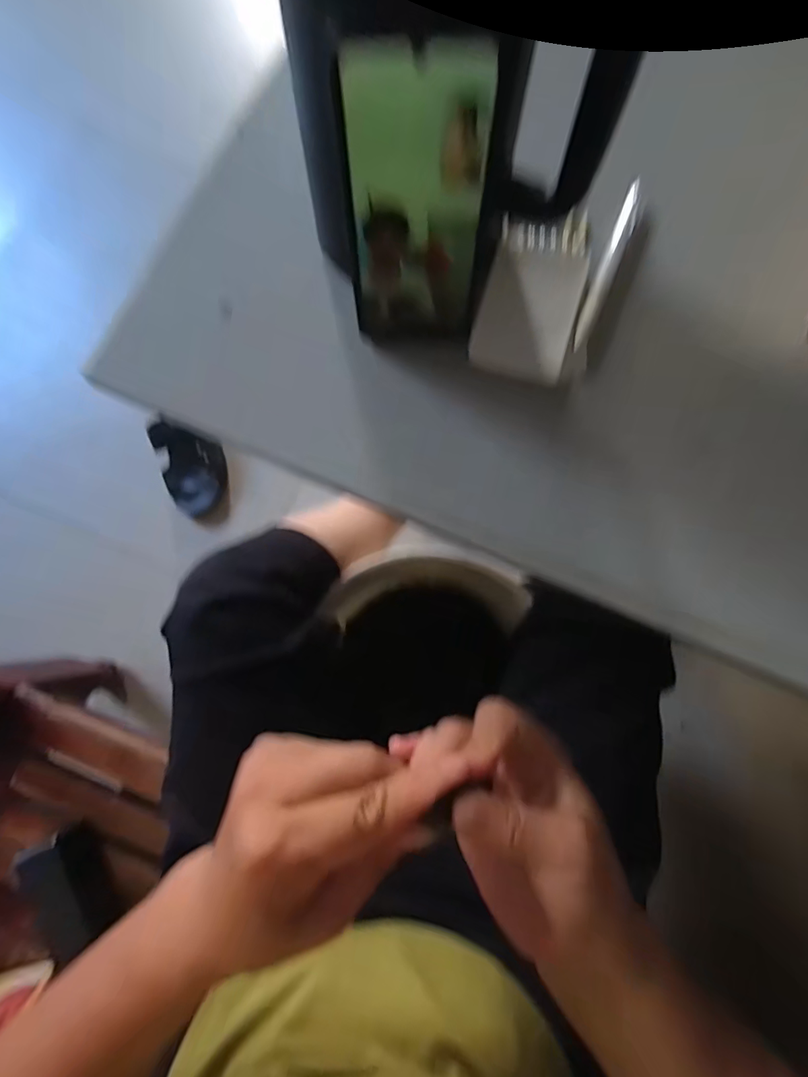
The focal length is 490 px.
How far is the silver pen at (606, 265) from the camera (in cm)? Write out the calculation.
Opposite edges: (640, 188), (572, 351)
True span parallel to the image plane ≈ 13.1 cm
Span in pixels = √((640 - 572)² + (351 - 188)²) = 177 px
Distance = focal length · true span / span in pixels = 490 · 13.1 / 177 = 36.3 cm
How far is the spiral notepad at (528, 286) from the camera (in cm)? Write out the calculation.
Opposite edges: (583, 208), (545, 385)
True span parallel to the image plane ≈ 13.2 cm
Span in pixels = √((583 - 545)² + (385 - 208)²) = 181 px
Distance = focal length · true span / span in pixels = 490 · 13.2 / 181 = 35.7 cm
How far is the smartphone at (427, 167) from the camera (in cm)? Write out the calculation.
Opposite edges: (401, 37), (401, 331)
True span parallel to the image plane ≈ 16.7 cm
Span in pixels = 331 - 37 = 294 px
Distance = focal length · true span / span in pixels = 490 · 16.7 / 294 = 27.8 cm
